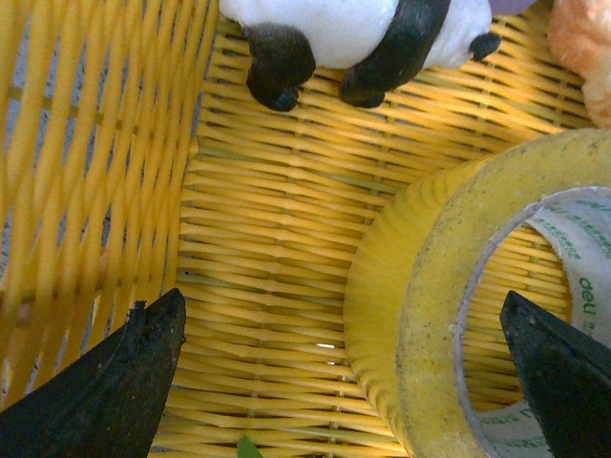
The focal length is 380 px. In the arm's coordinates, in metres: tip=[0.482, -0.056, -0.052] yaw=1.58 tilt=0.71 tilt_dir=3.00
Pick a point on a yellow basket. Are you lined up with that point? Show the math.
Yellow basket: pixel (244, 205)
Where the gripper would land, going straight down: (319, 304)
Error right in the picture ~ -0.028 m
Error up in the picture ~ 0.033 m
Picture right, in the arm's axes = (cos(yaw), sin(yaw)) = (cos(1.58), sin(1.58)) = (-0.009, 1.000)
Picture up, in the arm's axes = (-sin(yaw), cos(yaw)) = (-1.000, -0.009)
Move = error right * picture right + error up * picture up = -0.028 * (-0.009, 1.000) + 0.033 * (-1.000, -0.009) = (-0.033, -0.028) m
Goal = tip + move = (0.482, -0.056) + (-0.033, -0.028) = (0.449, -0.084) m
Length of the move = sqrt((-0.033)**2 + (-0.028)**2) = 0.043 m
Lined up (within 0.02 m)? 0.043 >= 0.02, so no
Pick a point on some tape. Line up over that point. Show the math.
Tape: pixel (425, 252)
Where the gripper would land, going straight down: (319, 304)
Error right in the picture ~ 0.015 m
Error up in the picture ~ 0.013 m
Picture right, in the arm's axes = (cos(yaw), sin(yaw)) = (cos(1.58), sin(1.58)) = (-0.009, 1.000)
Picture up, in the arm's axes = (-sin(yaw), cos(yaw)) = (-1.000, -0.009)
Move = error right * picture right + error up * picture up = 0.015 * (-0.009, 1.000) + 0.013 * (-1.000, -0.009) = (-0.013, 0.015) m
Goal = tip + move = (0.482, -0.056) + (-0.013, 0.015) = (0.469, -0.041) m
Length of the move = sqrt((-0.013)**2 + 0.015**2) = 0.01985 m
Lined up before moving (within 0.02 m)? 0.01985 < 0.02, so yes
